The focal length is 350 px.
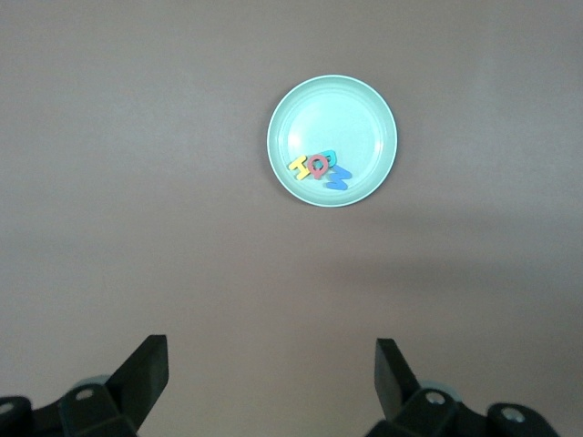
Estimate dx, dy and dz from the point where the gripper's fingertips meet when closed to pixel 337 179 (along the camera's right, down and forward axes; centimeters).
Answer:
(8.0, -13.1, 40.5)

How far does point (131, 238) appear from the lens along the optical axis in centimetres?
60.0

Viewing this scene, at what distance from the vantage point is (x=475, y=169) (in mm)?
567

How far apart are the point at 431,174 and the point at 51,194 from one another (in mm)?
634

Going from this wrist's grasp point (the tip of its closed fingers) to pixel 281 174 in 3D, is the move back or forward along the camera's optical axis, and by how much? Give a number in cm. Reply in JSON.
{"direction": "forward", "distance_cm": 39.7}

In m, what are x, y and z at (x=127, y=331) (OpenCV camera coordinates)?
(-0.297, 0.196, 0.626)

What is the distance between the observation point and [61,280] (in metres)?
0.615

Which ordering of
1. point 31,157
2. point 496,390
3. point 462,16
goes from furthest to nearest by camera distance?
1. point 496,390
2. point 31,157
3. point 462,16

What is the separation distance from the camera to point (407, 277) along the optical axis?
597 mm

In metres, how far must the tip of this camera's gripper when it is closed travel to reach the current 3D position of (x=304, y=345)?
0.483

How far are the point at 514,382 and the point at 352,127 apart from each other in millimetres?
532

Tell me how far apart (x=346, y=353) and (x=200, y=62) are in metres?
0.544

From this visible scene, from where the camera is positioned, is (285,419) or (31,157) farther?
(285,419)

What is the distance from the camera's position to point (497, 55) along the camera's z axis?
0.540 metres

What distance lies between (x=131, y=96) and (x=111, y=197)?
169 millimetres

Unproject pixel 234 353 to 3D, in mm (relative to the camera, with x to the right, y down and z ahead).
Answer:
(-106, 234, 627)

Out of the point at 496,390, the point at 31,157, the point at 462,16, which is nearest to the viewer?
the point at 462,16

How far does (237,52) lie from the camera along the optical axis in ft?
1.805

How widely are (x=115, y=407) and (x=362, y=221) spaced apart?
1.691 feet

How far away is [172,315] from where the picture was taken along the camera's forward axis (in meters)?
0.620

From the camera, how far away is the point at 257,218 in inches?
23.19

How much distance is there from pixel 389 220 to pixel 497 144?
209 millimetres

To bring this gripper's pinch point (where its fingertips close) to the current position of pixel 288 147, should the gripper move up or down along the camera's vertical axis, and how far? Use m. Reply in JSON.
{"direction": "up", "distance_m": 0.183}

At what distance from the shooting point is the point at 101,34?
1.808ft

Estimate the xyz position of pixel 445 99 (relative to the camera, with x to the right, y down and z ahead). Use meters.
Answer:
(0.238, -0.193, 0.552)

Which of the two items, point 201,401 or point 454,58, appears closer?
point 454,58

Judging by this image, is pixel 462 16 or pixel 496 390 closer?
pixel 462 16
